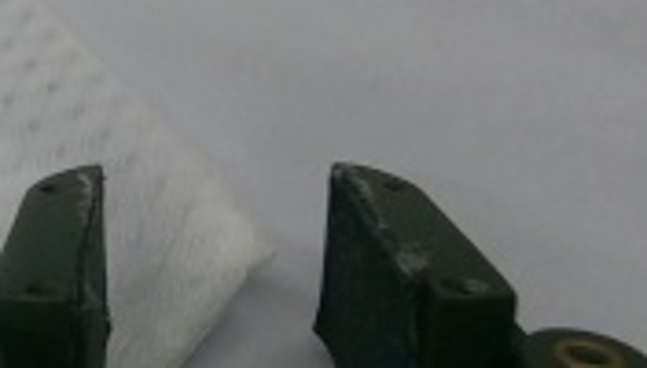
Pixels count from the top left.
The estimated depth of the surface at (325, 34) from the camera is 5.7 inches.
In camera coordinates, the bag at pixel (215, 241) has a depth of 4.8 inches.
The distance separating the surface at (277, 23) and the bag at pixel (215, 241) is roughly 1.8 inches.
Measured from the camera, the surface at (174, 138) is 5.2 inches away.
